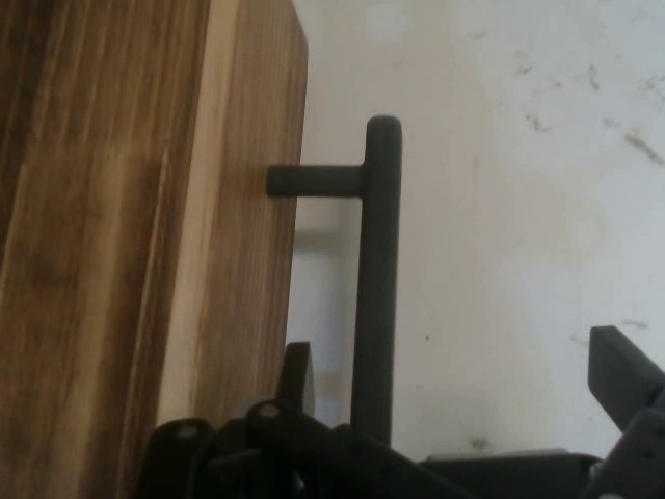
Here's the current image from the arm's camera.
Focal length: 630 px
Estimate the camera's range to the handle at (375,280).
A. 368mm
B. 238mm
B
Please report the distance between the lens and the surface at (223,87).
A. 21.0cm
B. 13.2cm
A
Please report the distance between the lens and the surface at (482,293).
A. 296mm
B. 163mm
A
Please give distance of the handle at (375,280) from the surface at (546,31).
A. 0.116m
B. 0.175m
B
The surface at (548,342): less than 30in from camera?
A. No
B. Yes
B
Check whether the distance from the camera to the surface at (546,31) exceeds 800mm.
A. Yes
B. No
B
